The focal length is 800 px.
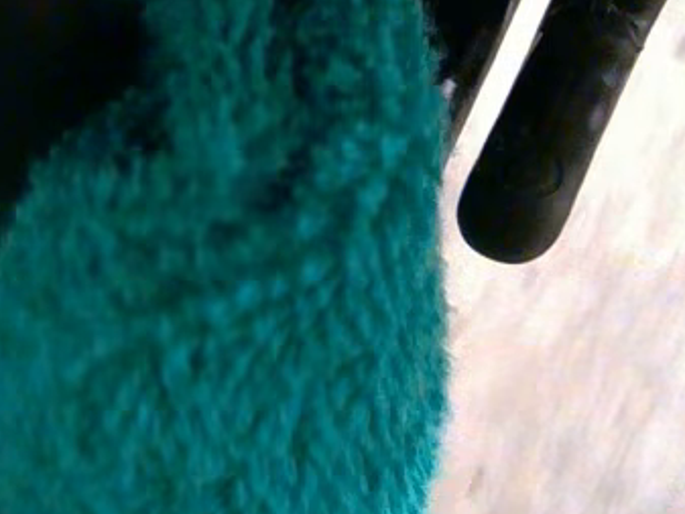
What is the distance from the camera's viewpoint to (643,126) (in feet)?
2.072

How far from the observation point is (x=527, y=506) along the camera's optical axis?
506 mm

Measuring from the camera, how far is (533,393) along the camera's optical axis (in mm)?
533

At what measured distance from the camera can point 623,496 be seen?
1.706 feet

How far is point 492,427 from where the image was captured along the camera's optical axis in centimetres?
52.0

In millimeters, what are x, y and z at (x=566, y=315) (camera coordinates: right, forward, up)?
(150, 559, -40)

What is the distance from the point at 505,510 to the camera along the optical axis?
1.646 ft

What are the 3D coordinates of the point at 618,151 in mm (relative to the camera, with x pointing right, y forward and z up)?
(206, 619, 80)

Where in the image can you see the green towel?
[206, 372]

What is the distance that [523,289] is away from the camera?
56.0cm

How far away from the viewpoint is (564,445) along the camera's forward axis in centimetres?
52.5
